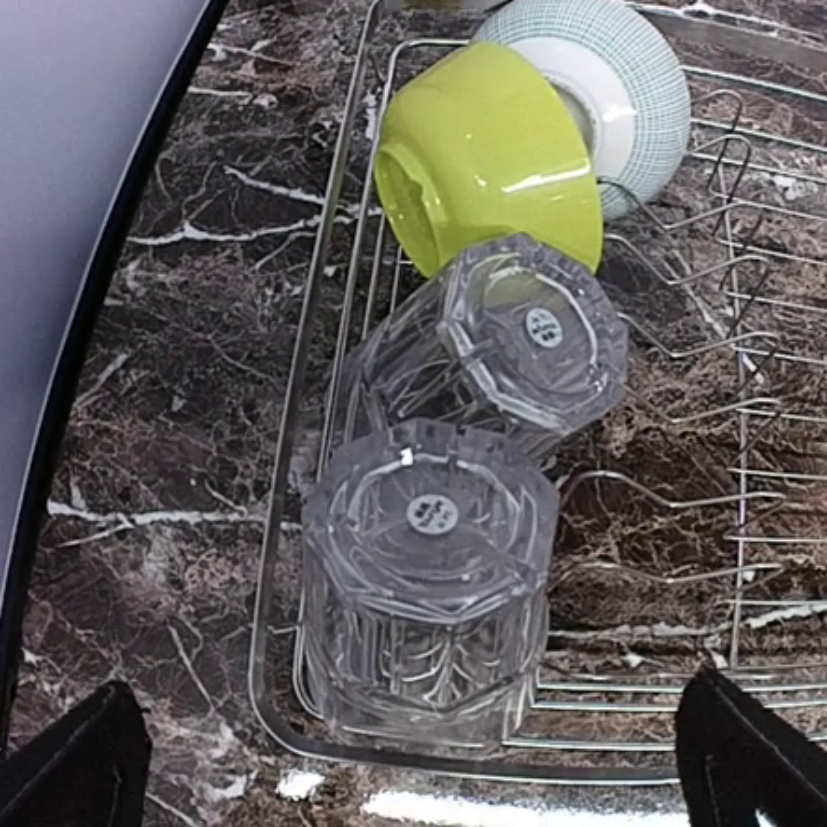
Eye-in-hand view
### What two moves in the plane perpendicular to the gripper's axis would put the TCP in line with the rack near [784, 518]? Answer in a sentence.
Shift 0.193 metres right and 0.090 metres down.

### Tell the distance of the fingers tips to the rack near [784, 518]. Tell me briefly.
Roughly 0.270 metres.

